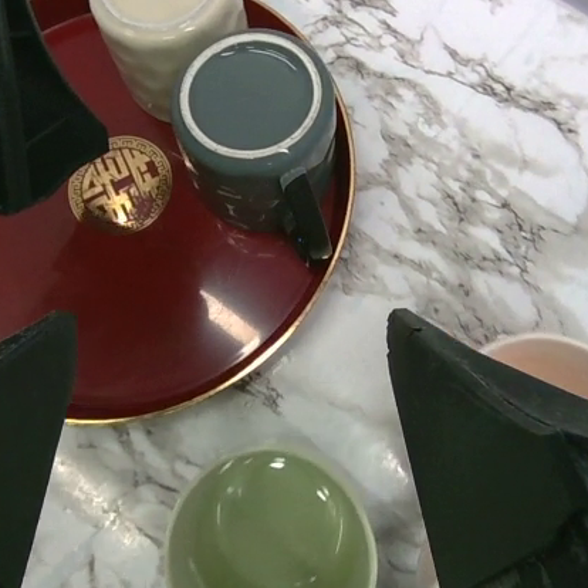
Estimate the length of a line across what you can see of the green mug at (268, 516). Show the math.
True span ≈ 8.1 cm
Endpoints: (172, 516), (367, 516)
Span in pixels = 367 - 172 = 195 px
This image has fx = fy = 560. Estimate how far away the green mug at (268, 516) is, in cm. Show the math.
Distance = focal length · true span / span in pixels = 560 · 8.1 / 195 = 23.3 cm
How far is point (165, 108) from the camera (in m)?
0.356
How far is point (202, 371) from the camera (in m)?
0.329
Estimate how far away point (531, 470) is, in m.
0.073
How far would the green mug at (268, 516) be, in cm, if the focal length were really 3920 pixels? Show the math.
Distance = focal length · true span / span in pixels = 3920 · 8.1 / 195 = 162.8 cm
